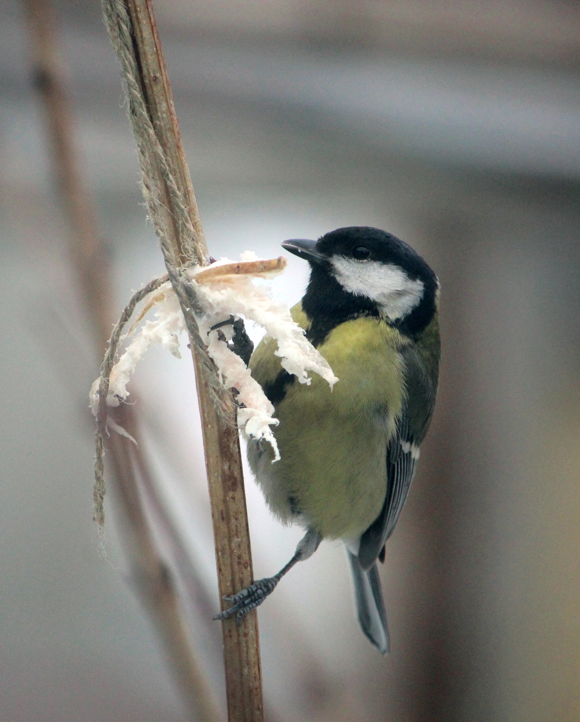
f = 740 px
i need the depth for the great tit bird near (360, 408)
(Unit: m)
0.204
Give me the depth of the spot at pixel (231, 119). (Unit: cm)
27.1
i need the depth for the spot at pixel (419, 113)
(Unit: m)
0.283
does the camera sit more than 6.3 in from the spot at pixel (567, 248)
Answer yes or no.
Yes.
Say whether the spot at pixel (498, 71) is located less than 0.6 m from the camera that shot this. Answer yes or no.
Yes.
